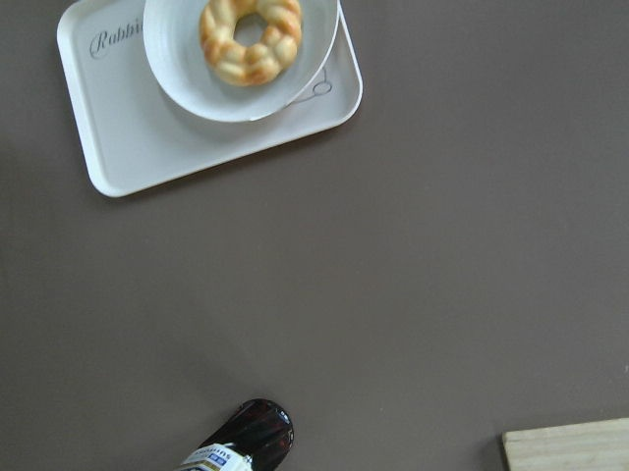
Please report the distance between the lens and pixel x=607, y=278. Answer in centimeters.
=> 37.6 centimeters
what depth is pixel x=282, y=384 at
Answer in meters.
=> 0.449 meters
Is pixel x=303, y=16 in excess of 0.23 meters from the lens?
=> Yes
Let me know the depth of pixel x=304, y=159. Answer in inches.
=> 17.4 inches
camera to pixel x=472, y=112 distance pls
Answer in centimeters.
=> 40.2 centimeters
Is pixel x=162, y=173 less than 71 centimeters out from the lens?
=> Yes
